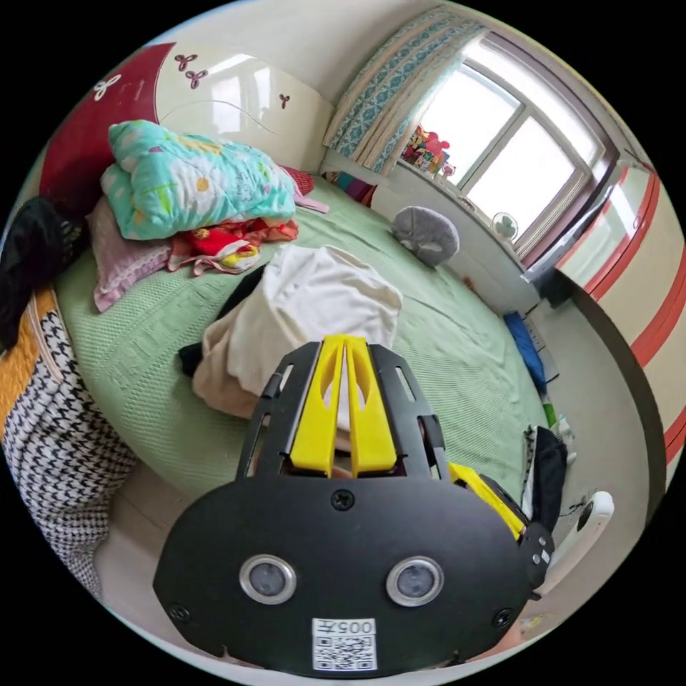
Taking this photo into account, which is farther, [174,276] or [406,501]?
[174,276]

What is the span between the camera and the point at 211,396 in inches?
7.57

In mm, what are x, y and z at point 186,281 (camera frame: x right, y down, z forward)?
(-321, -133, 313)

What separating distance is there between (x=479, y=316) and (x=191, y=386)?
1432 mm

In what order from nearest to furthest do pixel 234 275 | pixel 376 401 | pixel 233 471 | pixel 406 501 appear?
1. pixel 406 501
2. pixel 376 401
3. pixel 233 471
4. pixel 234 275

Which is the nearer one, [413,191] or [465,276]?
[413,191]

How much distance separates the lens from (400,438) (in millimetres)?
69

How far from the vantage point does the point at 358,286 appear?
1.204 ft

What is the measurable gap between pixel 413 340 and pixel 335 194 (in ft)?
4.08

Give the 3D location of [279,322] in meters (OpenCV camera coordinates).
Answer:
(-0.080, -0.030, 0.230)

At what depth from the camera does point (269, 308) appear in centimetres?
22.9

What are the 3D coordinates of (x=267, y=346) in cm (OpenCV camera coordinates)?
(-9.0, -0.1, 21.9)

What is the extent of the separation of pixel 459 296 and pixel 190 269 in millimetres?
1309

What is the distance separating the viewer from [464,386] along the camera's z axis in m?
0.56

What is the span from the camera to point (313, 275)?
310 millimetres

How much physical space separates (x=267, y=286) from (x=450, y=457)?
19.58 inches

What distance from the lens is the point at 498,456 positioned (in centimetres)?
44.9

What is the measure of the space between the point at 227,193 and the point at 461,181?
190.9 centimetres

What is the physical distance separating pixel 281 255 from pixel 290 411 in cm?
31.4

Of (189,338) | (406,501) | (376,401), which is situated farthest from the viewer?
(189,338)

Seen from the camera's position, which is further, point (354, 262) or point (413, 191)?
point (413, 191)

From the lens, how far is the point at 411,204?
4.233ft

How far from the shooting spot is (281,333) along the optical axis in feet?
0.75
